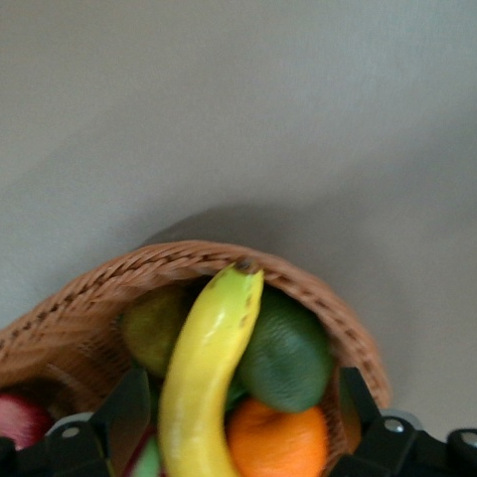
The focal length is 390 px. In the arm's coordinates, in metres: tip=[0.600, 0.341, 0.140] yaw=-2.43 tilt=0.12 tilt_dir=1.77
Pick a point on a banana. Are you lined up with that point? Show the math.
Banana: at (217, 330)
Where the gripper would land: (254, 326)
Error right in the image ≈ -0.019 m
Error up in the image ≈ 0.002 m
Image right, in the arm's axes = (cos(yaw), sin(yaw)) = (cos(-2.43), sin(-2.43)) = (-0.757, -0.653)
Image up, in the arm's axes = (-sin(yaw), cos(yaw)) = (0.653, -0.757)
Move = error right * image right + error up * image up = -0.019 * (-0.757, -0.653) + 0.002 * (0.653, -0.757) = (0.016, 0.011) m
Target = tip + move = (0.600, 0.341) + (0.016, 0.011) = (0.616, 0.352) m
Distance to move = sqrt(0.016^2 + 0.011^2) = 0.019 m
Lined up (within 0.02 m)? 0.019 < 0.02, so yes
